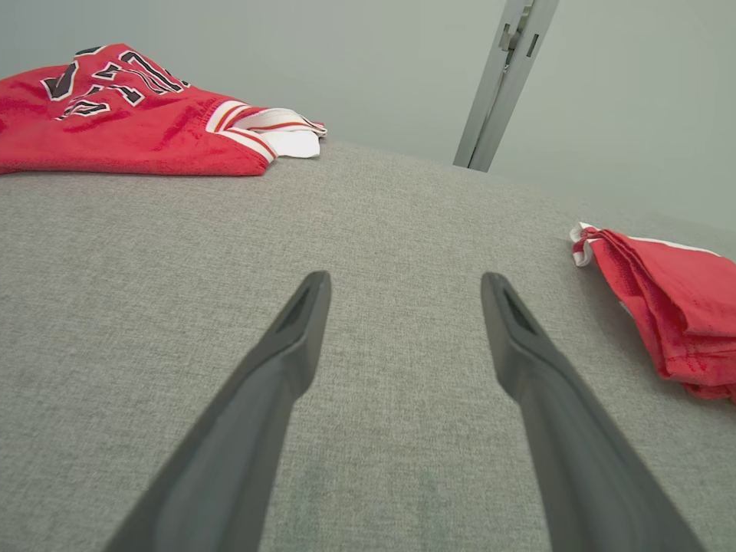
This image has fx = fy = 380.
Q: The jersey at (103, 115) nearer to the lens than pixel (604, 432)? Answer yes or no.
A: no
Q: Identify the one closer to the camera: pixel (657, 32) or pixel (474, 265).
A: pixel (474, 265)
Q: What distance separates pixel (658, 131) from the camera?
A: approximately 657 mm
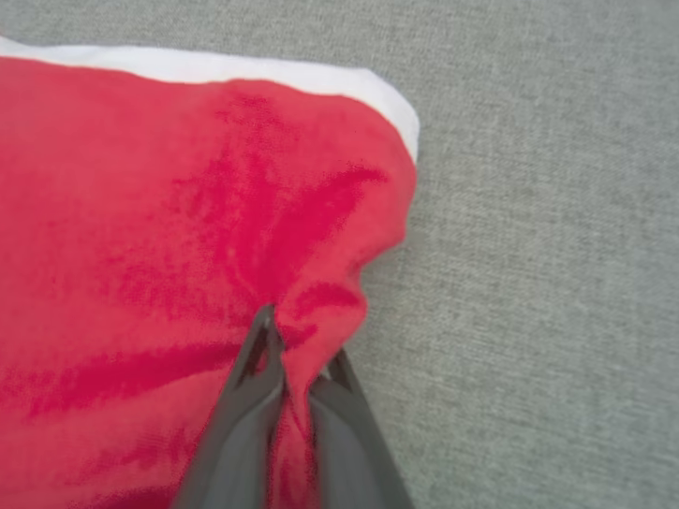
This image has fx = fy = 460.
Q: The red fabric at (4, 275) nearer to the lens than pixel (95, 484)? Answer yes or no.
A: no
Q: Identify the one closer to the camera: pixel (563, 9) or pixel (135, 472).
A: pixel (135, 472)
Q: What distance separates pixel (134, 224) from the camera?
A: approximately 118 mm
